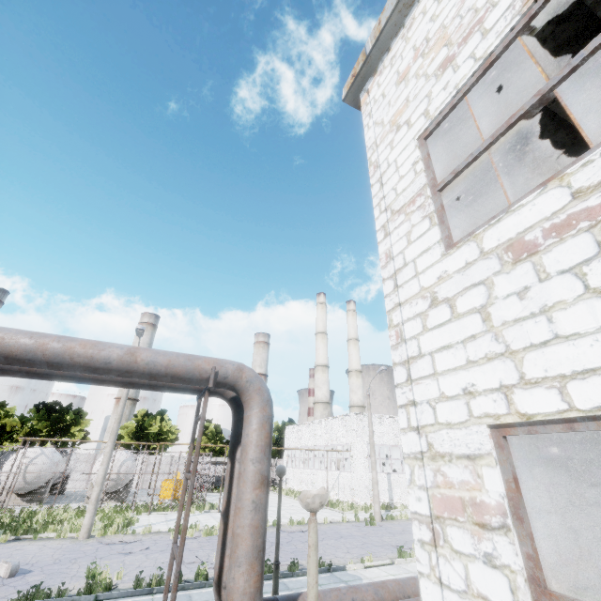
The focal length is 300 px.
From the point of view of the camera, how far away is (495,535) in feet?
7.87

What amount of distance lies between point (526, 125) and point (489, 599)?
9.37m

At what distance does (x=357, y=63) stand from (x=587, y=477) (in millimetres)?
8481

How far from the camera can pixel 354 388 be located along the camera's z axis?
175 feet

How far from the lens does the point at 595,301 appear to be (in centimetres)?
214

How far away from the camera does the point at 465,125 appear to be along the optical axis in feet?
24.4

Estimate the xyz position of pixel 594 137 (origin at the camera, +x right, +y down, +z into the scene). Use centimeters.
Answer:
(719, -398, 734)

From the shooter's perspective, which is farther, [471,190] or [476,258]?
[471,190]

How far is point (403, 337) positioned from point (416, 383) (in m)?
0.61

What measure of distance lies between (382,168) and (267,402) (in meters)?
4.83

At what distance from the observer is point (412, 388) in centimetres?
352

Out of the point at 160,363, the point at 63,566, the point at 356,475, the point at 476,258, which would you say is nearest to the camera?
the point at 476,258

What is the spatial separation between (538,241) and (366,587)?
7.60 m

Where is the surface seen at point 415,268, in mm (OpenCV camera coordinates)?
(1501, -423, 3922)

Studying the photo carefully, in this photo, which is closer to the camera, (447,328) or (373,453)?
(447,328)

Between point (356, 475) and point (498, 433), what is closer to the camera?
point (498, 433)

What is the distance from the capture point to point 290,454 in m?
43.1

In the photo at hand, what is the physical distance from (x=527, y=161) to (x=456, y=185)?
12.7ft

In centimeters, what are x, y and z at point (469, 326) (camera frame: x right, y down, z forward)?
(169, 26, 302)

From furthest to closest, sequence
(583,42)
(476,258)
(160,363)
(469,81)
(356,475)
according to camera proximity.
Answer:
(356,475)
(583,42)
(160,363)
(469,81)
(476,258)

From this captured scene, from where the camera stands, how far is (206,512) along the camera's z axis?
73.5 ft

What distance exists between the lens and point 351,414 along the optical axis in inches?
1187

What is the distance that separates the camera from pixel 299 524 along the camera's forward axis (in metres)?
18.9
